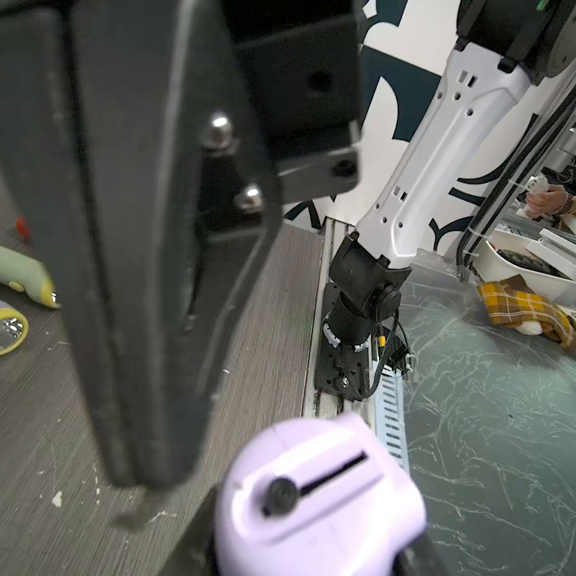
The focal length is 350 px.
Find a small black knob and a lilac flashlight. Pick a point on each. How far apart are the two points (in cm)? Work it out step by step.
Small black knob: at (283, 491), depth ≈ 6.5 cm
Lilac flashlight: at (321, 509), depth ≈ 6.4 cm
Difference in the image plane ≈ 0.7 cm
Depth difference = 6.5 - 6.4 = 0.1 cm
Distance = sqrt(difference in the image plane^2 + depth difference^2) = sqrt(0.7^2 + 0.1^2) = 0.7 cm
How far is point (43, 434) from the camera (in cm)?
31.5
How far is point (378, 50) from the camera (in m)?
0.566
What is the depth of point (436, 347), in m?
0.558
